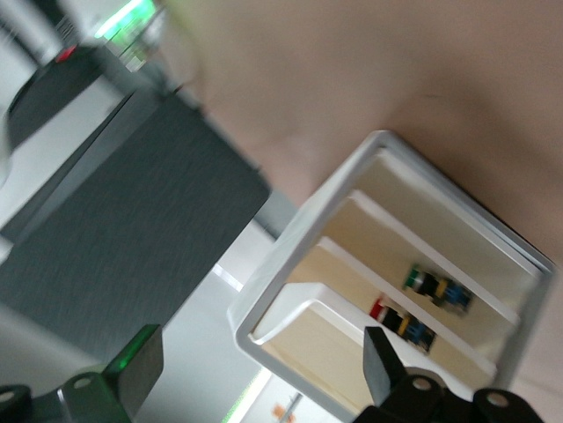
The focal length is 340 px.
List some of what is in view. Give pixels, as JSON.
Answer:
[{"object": "cabinet", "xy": [290, 291]}]

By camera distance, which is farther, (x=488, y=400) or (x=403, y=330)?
(x=403, y=330)

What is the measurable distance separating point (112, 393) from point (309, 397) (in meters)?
0.272

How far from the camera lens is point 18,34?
403mm

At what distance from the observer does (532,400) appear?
2.380ft

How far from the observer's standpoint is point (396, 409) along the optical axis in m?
0.089

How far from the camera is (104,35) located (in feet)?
1.561

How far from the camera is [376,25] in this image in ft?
1.000

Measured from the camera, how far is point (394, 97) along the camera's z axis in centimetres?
36.0

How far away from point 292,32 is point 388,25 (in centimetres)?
12.0

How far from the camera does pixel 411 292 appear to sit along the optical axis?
0.436 m

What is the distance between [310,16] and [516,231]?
343 millimetres

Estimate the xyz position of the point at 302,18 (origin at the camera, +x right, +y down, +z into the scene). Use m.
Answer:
(0.019, -0.205, 0.352)

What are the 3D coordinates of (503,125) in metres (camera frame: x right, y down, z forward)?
(0.198, -0.081, 0.305)

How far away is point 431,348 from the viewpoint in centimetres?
38.9

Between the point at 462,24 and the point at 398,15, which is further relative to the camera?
the point at 398,15

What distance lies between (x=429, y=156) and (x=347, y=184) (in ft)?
0.358
